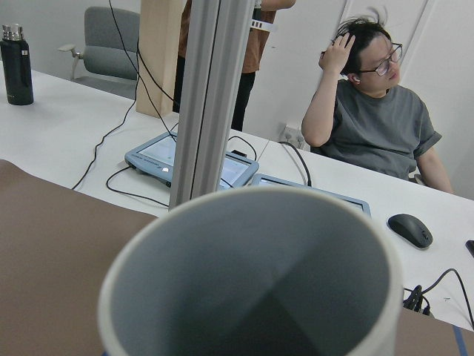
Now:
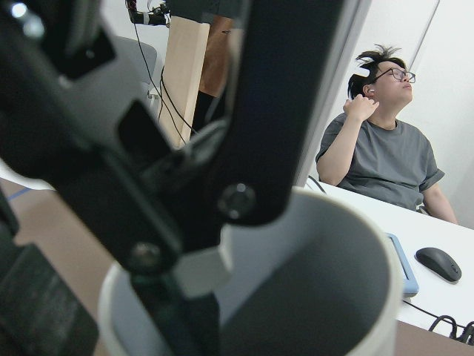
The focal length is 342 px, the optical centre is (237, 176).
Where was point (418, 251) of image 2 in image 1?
[390, 218]
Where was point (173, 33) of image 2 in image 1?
[146, 0]
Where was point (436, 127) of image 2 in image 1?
[443, 92]
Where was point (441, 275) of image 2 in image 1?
[410, 241]
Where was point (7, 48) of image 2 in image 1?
out of view
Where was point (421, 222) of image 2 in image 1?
[402, 189]
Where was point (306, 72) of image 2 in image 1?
out of view
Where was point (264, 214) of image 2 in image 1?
moved
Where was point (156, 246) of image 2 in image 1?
out of view
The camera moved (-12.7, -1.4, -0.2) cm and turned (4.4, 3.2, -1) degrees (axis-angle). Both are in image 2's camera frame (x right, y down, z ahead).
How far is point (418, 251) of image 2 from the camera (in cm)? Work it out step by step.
Match in image 1: (390, 218)
Lens distortion: small
With the camera's turn undone = (390, 218) rotated by (-4.4, -3.2, 1) degrees = (368, 246)
Disparity in x = 368 - 418 = -50 px
Pixels from centre = 368 - 237 = 131 px
Depth = (focal length · move right - pixels from centre · move ahead) / disparity = (342 · (-12.7) - 131 · (-0.2)) / (-50) = (-4343.4 - (-26.2)) / (-50) = -4317.2 / (-50) = 86.3 cm
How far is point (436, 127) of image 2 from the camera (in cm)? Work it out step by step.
Match in image 1: (443, 92)
Lens distortion: small
With the camera's turn undone = (443, 92) rotated by (-4.4, -3.2, 1) degrees = (416, 125)
Disparity in x = 416 - 436 = -20 px
Pixels from centre = 416 - 237 = 179 px
Depth = (focal length · move right - pixels from centre · move ahead) / disparity = (342 · (-12.7) - 179 · (-0.2)) / (-20) = (-4343.4 - (-35.8)) / (-20) = -4307.6 / (-20) = 215.4 cm
